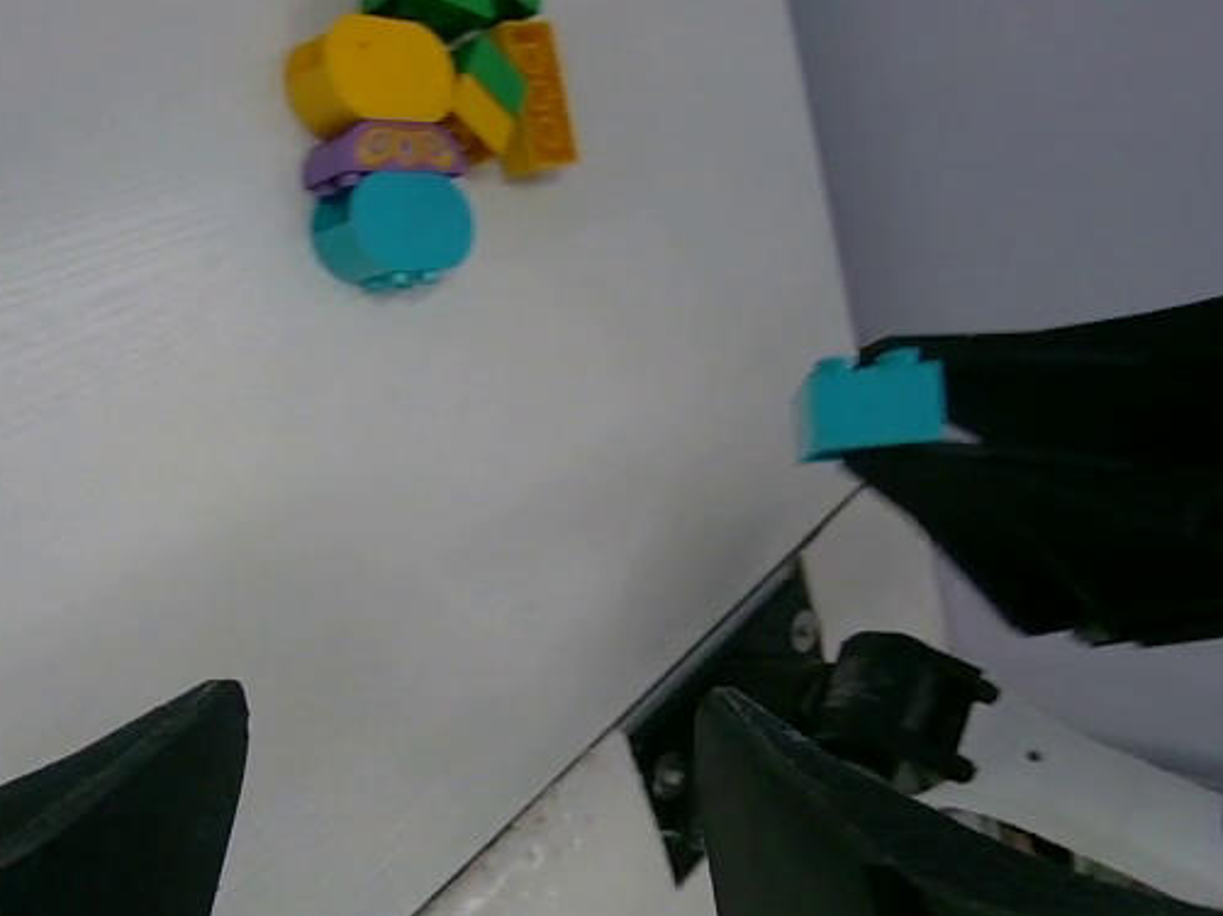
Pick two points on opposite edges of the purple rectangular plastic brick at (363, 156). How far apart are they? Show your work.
True size ~ 6.3 cm
Edges: (306, 165), (455, 142)
Size in pixels = sqrt((455 - 306)**2 + (165 - 142)**2) = 151 px
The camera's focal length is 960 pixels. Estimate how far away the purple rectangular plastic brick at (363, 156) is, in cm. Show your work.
Distance from the camera = focal length * true size / size in pixels = 960 * 6.3 / 151 = 40.1 cm
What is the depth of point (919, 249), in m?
0.68
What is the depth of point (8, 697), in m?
0.32
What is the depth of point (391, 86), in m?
0.37
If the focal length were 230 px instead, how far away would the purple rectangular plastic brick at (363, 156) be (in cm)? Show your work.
Distance from the camera = focal length * true size / size in pixels = 230 * 6.3 / 151 = 9.6 cm
